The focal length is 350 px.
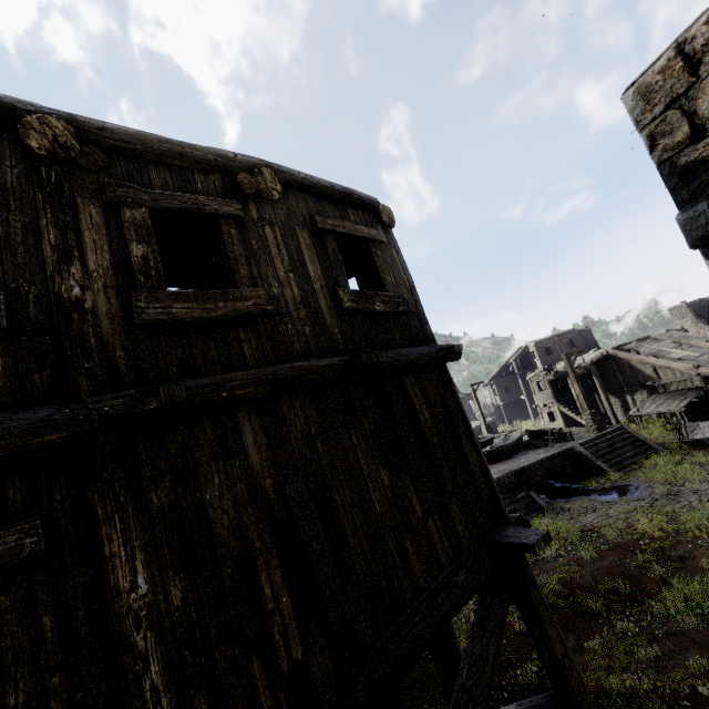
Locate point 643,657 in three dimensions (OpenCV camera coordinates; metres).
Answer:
(6.11, 6.42, 7.51)

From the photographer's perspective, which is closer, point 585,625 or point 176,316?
point 176,316

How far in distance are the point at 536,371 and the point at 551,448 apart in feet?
45.8

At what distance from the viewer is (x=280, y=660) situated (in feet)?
8.87

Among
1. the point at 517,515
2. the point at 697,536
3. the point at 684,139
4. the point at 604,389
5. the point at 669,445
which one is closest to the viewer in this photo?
the point at 684,139

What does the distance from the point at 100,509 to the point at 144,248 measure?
223 cm

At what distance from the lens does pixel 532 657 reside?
27.1 feet

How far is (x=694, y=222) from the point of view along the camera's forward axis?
2467 millimetres

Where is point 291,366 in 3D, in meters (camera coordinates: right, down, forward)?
(-0.66, 0.12, 3.75)

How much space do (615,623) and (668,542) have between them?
3851 millimetres

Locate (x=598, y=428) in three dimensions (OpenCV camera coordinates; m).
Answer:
(13.82, 4.17, 20.06)

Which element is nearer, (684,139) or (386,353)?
(684,139)

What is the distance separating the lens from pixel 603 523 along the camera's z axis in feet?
41.5

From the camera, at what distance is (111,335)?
292 cm

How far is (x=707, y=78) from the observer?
2268 mm

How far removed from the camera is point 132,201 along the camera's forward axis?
3.39m

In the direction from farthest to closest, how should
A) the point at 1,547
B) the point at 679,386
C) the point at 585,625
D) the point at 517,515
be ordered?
the point at 679,386
the point at 585,625
the point at 517,515
the point at 1,547

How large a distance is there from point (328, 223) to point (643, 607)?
12011 mm

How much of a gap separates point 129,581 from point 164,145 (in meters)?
4.06

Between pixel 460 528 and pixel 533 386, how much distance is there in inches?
1270

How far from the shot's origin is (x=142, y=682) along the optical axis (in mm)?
2215

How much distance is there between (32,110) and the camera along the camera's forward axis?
313 cm

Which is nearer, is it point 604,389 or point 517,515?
point 517,515
